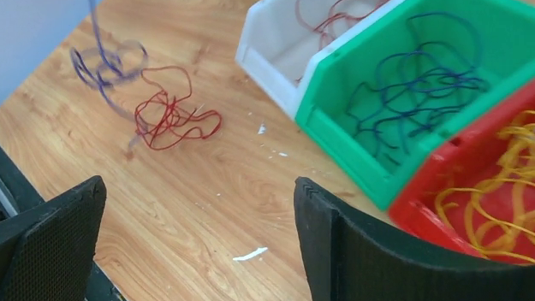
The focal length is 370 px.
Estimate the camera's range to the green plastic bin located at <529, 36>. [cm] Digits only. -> 27.8
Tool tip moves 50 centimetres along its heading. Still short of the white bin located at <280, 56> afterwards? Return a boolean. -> False
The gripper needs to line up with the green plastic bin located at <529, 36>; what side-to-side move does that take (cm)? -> 24.5 right
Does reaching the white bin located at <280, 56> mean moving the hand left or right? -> right
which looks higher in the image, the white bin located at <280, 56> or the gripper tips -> The white bin located at <280, 56>
